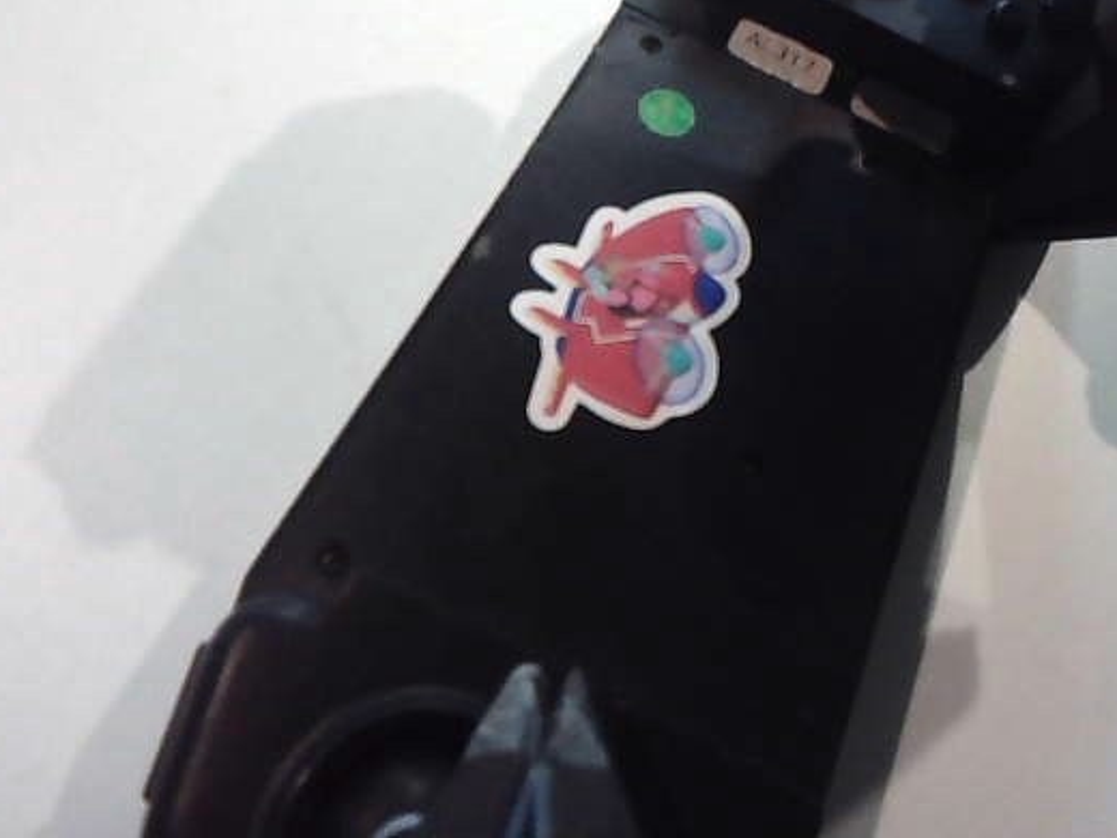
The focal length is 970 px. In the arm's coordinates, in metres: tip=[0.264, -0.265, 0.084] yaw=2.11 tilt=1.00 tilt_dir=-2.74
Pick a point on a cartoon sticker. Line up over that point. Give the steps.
Cartoon sticker: at (647, 284)
Spot straight below the gripper: (493, 759)
Gap right in the image ≈ 0.015 m
Gap up in the image ≈ 0.068 m
Image right, in the arm's axes = (cos(yaw), sin(yaw)) = (cos(2.11), sin(2.11)) = (-0.513, 0.858)
Image up, in the arm's axes = (-sin(yaw), cos(yaw)) = (-0.858, -0.513)
Move = gap right × image right + gap up × image up = 0.015 × (-0.513, 0.858) + 0.068 × (-0.858, -0.513) = (-0.066, -0.022) m
New position = tip + move = (0.264, -0.265) + (-0.066, -0.022) = (0.198, -0.287) m
Distance to move = √((-0.066)² + (-0.022)²) = 0.070 m
Lined up already (within 0.02 m)? 0.070 ≥ 0.02, so no
